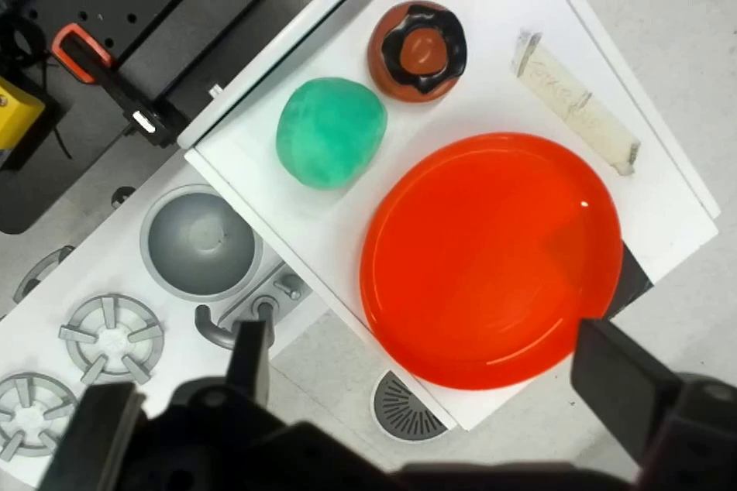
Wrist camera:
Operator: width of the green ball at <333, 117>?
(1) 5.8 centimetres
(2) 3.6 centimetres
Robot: (1) 5.8 centimetres
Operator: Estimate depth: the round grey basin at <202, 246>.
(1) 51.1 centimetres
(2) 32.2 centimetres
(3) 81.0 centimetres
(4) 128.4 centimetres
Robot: (3) 81.0 centimetres
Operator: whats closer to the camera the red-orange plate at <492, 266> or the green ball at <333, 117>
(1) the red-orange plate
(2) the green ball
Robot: (2) the green ball
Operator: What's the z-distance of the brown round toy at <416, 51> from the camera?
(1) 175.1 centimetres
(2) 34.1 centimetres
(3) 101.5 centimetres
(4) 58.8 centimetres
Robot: (2) 34.1 centimetres
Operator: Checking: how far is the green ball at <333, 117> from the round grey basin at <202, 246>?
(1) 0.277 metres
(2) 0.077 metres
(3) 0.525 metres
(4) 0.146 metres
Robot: (3) 0.525 metres
